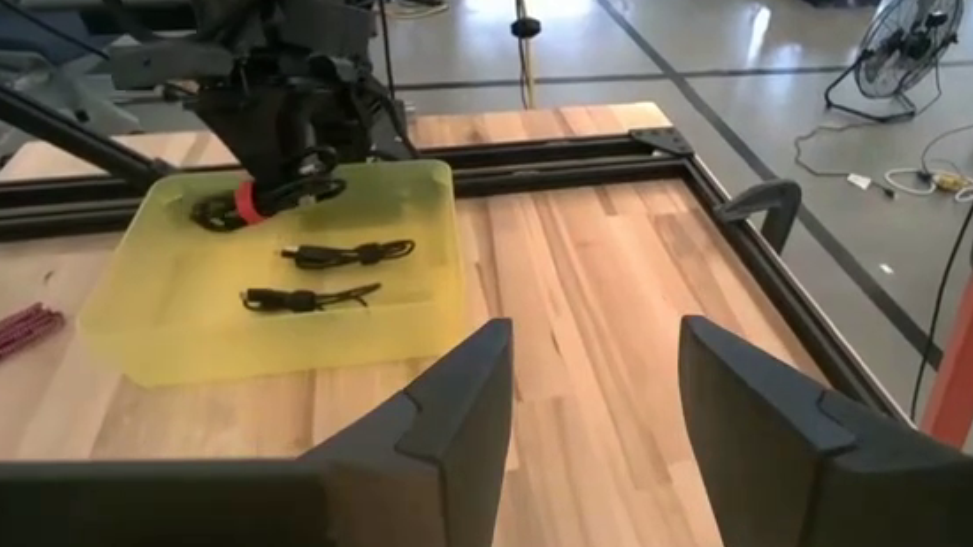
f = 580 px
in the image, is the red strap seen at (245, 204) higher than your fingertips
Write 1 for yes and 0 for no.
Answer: 1
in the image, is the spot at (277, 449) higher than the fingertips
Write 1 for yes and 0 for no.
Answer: 0
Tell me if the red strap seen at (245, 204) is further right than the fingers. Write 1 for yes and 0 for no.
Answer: 0
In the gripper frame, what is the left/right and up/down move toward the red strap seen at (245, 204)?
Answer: left 9.3 inches / down 2.7 inches
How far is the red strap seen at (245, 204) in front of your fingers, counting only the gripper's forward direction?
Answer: 12.4 inches
